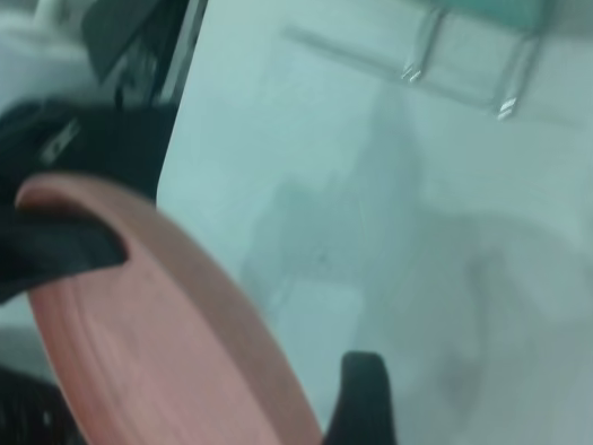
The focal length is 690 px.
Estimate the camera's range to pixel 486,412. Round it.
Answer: 33 cm
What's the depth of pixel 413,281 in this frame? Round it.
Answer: 39 cm
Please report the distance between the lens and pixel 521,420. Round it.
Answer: 31 cm
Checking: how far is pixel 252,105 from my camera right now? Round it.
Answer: 61 cm
